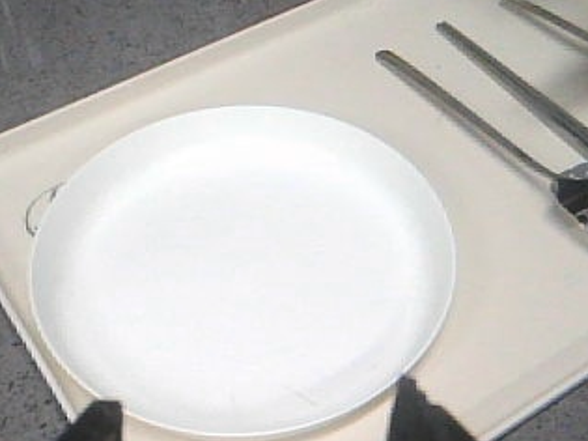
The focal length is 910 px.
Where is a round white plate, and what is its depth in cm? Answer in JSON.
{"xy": [247, 264], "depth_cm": 41.1}
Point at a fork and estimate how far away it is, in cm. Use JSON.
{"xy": [583, 195], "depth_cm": 41.3}
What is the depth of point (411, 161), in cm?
45.3
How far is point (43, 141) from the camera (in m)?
0.47
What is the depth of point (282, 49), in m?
0.52
